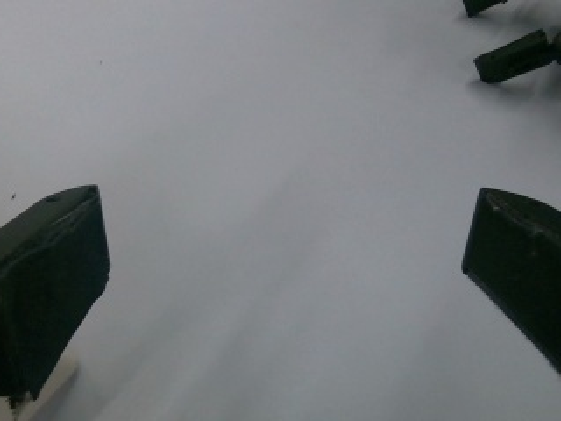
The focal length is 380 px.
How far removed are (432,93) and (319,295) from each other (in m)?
0.17

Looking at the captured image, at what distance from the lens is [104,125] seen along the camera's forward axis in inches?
9.48

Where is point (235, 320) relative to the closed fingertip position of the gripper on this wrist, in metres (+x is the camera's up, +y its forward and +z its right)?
(-0.061, 0.086, -0.022)

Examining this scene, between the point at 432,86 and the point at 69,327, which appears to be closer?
the point at 69,327

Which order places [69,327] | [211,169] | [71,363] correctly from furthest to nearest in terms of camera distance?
[211,169] > [71,363] > [69,327]

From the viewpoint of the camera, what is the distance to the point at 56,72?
0.847ft

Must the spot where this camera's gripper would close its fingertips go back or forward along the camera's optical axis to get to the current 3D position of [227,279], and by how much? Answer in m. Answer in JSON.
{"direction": "forward", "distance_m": 0.094}

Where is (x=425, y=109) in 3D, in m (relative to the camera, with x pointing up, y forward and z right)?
(0.069, 0.264, 0.098)

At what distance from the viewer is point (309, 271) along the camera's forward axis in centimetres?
20.7

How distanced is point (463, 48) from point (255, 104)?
0.17 m

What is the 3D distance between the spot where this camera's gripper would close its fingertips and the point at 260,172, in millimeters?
127

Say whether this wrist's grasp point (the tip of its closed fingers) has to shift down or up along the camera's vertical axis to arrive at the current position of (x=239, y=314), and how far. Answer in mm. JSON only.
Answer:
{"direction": "down", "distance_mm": 58}

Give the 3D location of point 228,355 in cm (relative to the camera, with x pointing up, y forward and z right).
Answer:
(-7.1, 18.6, -2.6)

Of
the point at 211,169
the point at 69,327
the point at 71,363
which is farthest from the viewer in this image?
the point at 211,169

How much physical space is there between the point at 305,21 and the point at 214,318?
0.23 meters

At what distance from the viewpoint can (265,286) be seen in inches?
7.96

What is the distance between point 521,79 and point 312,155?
17.2 cm

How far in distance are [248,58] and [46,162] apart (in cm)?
15.3

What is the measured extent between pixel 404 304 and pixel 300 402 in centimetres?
7.3

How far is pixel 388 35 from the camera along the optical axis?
293 mm

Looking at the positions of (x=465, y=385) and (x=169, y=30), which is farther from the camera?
(x=169, y=30)

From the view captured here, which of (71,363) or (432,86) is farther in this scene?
(432,86)

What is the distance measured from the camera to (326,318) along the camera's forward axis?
19.7 centimetres

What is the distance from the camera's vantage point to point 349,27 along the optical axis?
295 mm

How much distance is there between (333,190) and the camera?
0.23 metres

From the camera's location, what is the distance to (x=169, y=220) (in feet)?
0.71

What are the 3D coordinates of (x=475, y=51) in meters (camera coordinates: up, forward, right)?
(0.120, 0.294, 0.147)
